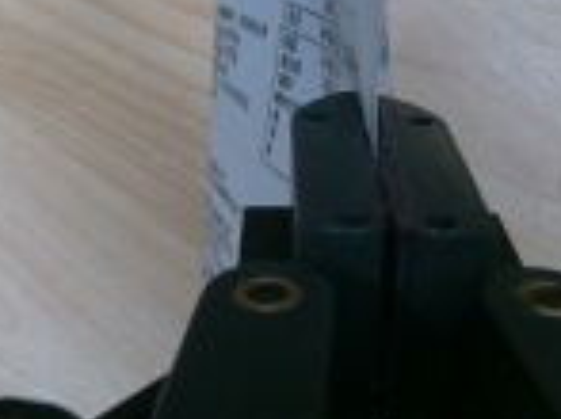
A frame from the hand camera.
(1) Judging by depth only, is the spot at pixel (543, 135) nearer to the viewer than the spot at pixel (330, 367)?
A) Yes B) No
Solution: B
(2) In this picture, how far from the camera is the spot at pixel (299, 85)?
A) 66 mm B) 142 mm
Solution: B
(3) Tell me how far into the scene the spot at pixel (314, 215) sits, measured from the camera.
A) 83 mm B) 143 mm
Solution: A
(4) Please report the distance between the lens and the spot at pixel (143, 363).
A) 409 mm B) 236 mm C) 709 mm
Solution: B
(5) Need to know the nearer one: the spot at pixel (368, 283) or the spot at pixel (181, 28).
A) the spot at pixel (368, 283) B) the spot at pixel (181, 28)
Solution: A
